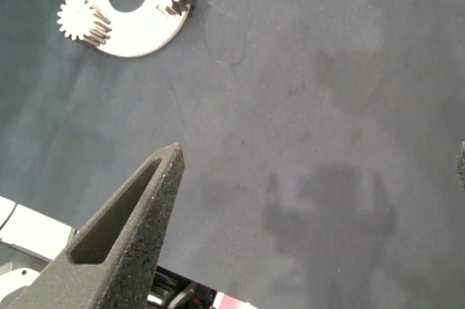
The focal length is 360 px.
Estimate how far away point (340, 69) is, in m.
0.363
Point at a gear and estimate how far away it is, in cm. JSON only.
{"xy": [83, 21], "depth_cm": 37.4}
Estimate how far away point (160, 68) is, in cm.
38.3
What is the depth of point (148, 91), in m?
0.386
